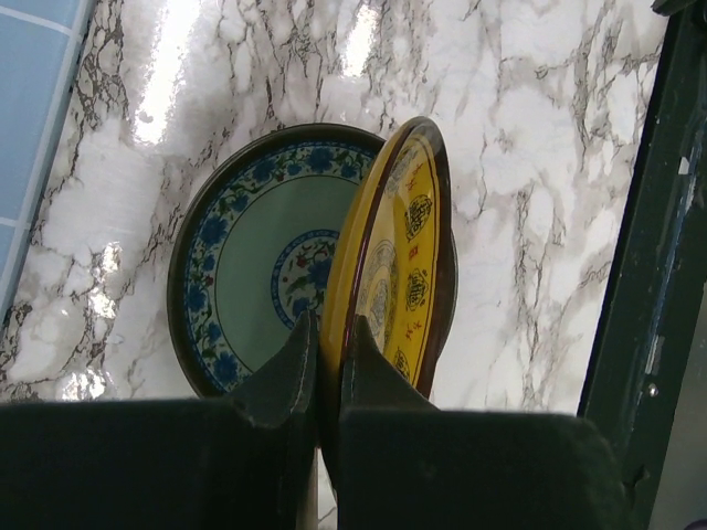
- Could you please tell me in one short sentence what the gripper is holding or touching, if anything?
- The gripper is holding a yellow patterned plate by its edge.
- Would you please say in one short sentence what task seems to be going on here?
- The gripper seems to be stacking or unstacking plates.
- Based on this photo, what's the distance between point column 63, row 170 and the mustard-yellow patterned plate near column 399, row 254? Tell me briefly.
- Looks like 156mm.
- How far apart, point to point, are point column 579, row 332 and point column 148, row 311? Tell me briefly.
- It's about 312mm.
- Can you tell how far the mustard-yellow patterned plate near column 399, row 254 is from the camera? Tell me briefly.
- Roughly 209mm.
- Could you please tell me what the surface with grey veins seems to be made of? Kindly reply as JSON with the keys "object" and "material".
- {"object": "surface with grey veins", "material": "marble or a marble-look material"}
